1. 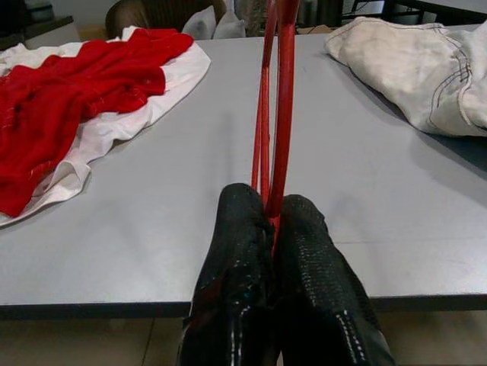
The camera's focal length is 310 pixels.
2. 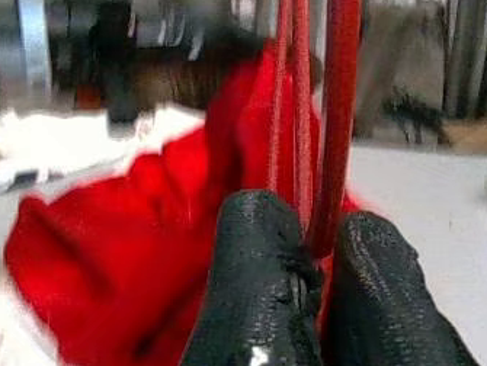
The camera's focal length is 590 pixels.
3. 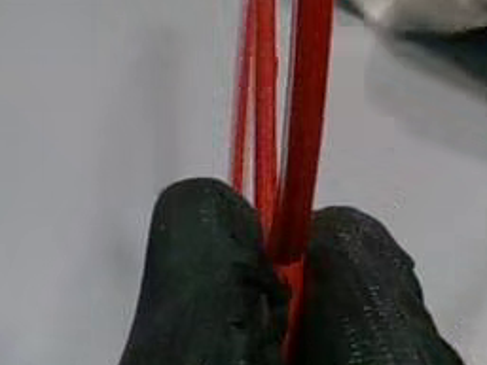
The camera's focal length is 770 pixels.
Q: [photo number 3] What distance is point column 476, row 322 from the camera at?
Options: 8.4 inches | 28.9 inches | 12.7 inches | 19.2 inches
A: 8.4 inches
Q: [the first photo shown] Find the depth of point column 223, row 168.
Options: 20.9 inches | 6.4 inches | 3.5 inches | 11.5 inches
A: 11.5 inches
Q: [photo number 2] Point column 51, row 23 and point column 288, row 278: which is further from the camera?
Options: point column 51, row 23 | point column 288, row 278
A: point column 51, row 23
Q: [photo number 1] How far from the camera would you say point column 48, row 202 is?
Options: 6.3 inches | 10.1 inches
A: 10.1 inches
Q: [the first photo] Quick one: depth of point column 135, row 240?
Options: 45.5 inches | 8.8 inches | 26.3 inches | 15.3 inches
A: 8.8 inches
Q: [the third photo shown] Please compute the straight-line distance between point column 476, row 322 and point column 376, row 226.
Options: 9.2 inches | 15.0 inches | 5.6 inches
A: 5.6 inches
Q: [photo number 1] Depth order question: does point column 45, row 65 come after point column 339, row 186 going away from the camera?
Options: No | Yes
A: Yes
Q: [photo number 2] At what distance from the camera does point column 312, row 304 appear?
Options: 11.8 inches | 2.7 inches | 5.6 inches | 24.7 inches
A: 2.7 inches
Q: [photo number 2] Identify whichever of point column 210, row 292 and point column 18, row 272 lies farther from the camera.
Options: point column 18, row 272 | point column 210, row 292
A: point column 18, row 272
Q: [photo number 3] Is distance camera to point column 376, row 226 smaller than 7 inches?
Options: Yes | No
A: Yes
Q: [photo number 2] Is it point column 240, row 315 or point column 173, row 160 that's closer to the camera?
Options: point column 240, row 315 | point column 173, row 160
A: point column 240, row 315
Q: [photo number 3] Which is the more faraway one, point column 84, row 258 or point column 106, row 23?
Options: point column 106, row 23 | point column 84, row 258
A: point column 106, row 23
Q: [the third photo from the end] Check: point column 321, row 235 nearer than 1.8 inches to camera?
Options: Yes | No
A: No
